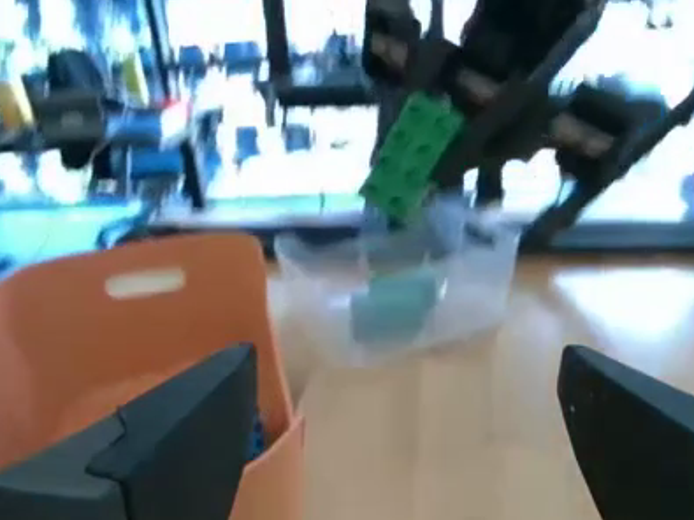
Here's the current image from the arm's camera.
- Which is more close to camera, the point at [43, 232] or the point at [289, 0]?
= point at [289, 0]
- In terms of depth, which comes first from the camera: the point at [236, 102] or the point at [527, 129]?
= point at [527, 129]
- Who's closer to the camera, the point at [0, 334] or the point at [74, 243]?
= point at [0, 334]
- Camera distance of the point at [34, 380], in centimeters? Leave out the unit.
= 42.5
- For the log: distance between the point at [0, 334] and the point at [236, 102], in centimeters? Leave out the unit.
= 305.9
